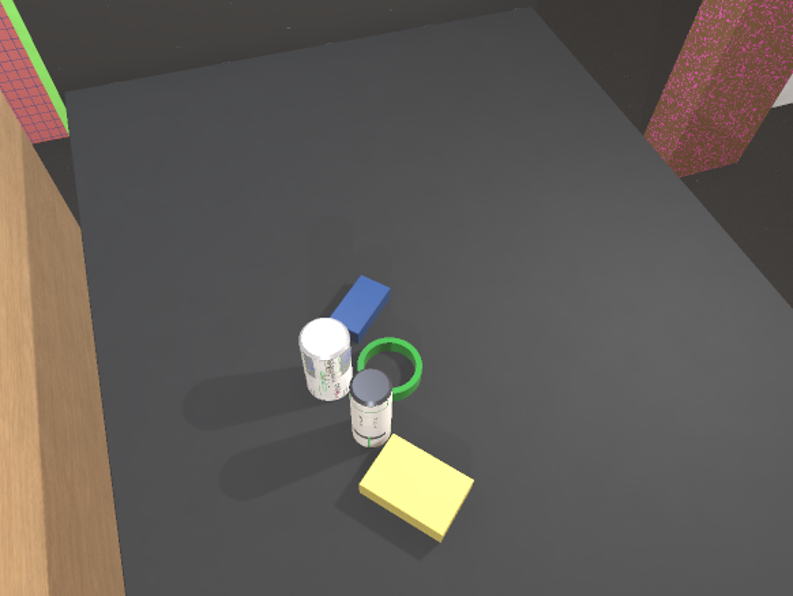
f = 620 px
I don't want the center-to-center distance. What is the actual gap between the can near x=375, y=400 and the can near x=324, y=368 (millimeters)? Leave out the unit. 39
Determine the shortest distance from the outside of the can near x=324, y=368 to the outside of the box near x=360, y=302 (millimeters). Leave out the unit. 43
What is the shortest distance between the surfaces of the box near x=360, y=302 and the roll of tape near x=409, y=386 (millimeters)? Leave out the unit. 22
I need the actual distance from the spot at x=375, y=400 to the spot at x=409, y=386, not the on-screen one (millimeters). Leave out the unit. 142
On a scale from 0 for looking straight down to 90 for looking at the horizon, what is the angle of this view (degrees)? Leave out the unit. 36
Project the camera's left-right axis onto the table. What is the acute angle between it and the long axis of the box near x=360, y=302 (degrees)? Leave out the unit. 61
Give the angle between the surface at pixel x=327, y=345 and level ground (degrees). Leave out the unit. 0
